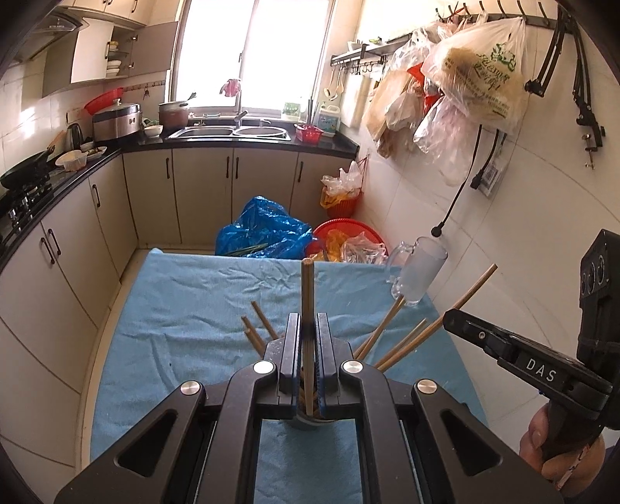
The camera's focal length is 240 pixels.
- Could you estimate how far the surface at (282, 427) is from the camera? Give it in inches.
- ~11.1 in
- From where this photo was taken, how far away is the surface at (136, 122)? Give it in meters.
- ~1.002 m
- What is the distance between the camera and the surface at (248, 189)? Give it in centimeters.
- ~134.4 cm
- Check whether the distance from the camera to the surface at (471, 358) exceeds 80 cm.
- Nope
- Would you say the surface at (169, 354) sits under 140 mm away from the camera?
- Nope
